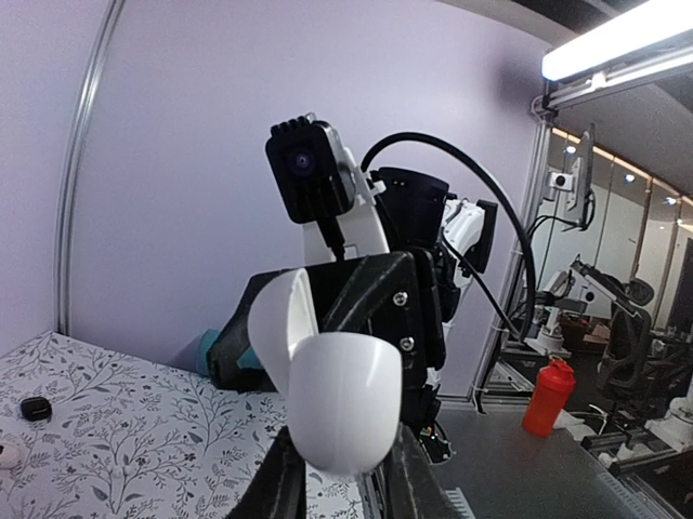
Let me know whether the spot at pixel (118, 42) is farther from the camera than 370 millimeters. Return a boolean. true
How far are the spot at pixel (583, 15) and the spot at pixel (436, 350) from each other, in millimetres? 2657 millimeters
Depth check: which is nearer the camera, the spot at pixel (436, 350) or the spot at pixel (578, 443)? the spot at pixel (436, 350)
